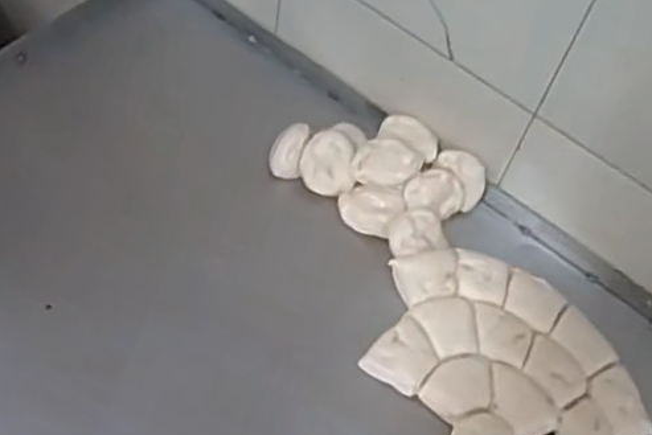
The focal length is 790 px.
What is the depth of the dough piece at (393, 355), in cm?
69.6
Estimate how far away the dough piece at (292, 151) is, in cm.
80.6
